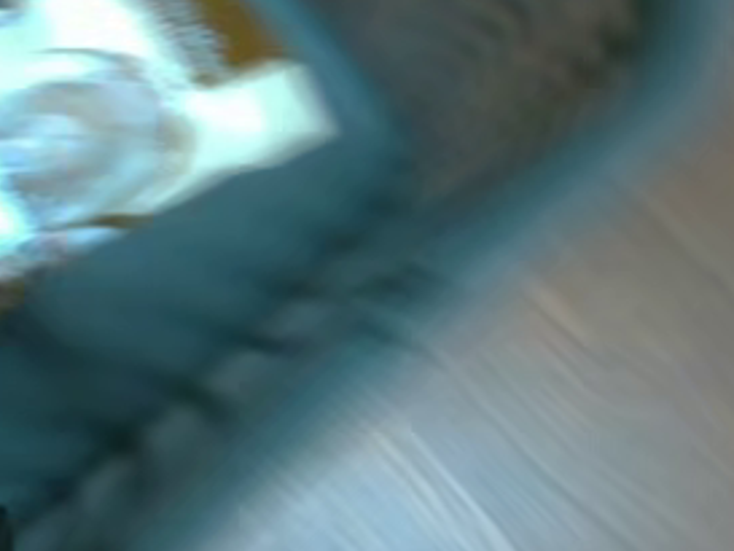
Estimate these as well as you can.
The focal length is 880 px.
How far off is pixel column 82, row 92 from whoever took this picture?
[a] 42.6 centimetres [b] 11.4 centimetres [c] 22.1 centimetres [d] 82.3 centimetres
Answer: [a]
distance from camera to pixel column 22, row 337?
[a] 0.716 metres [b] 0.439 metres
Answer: [b]
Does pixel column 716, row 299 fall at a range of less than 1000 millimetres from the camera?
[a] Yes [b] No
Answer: [a]
